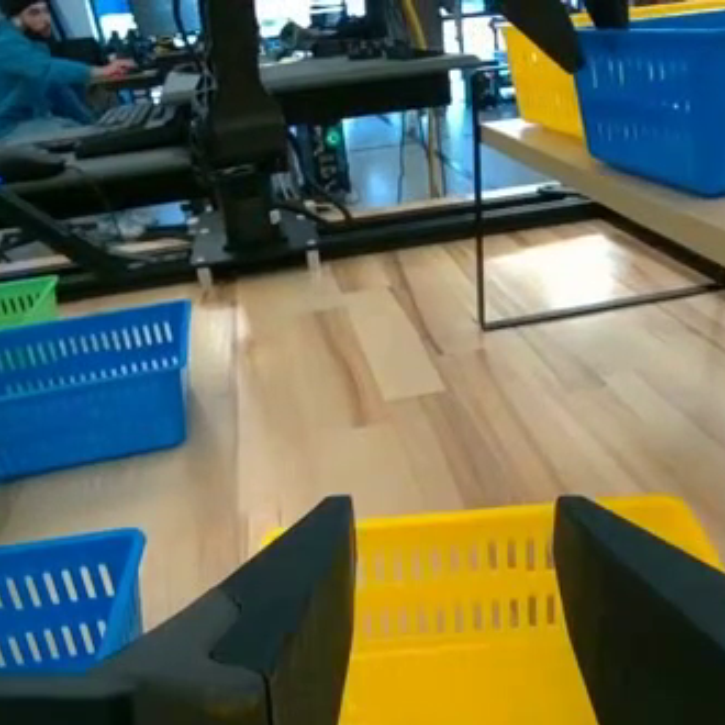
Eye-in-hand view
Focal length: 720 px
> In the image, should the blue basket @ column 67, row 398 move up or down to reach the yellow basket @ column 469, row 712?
Down.
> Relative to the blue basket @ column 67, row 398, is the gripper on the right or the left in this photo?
Right.
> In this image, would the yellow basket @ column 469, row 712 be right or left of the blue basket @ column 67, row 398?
Right.
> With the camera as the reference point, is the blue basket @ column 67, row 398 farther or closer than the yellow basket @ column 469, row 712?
Farther.
